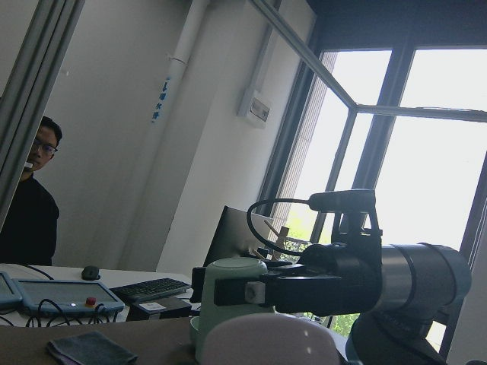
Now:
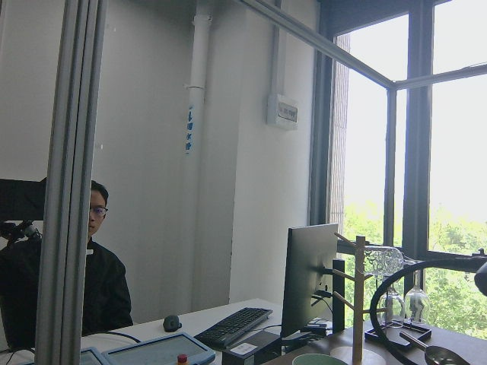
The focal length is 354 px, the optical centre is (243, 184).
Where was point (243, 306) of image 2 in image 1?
[166, 276]
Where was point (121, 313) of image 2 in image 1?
[43, 254]
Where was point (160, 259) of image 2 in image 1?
[97, 218]
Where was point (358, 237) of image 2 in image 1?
[282, 228]
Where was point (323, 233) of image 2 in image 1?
[256, 220]
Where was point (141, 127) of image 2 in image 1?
[113, 82]
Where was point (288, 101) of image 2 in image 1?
[263, 100]
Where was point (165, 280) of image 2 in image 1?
[97, 239]
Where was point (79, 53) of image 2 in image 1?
out of view
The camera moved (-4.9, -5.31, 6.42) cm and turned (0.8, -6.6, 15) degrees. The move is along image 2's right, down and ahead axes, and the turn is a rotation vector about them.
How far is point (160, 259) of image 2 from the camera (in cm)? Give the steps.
In image 1: (97, 218)
Lens distortion: small
With the camera's turn undone = (97, 218) rotated by (-0.8, 6.6, -15) degrees = (156, 252)
Parallax in y = 252 - 259 = -7 px, too small to triangulate
Depth ~ 282.4 cm
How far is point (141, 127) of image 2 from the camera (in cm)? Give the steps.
In image 1: (113, 82)
Lens distortion: small
With the camera's turn undone = (113, 82) rotated by (-0.8, 6.6, -15) degrees = (137, 121)
Parallax in y = 121 - 127 = -6 px, too small to triangulate
Depth ~ 263.0 cm
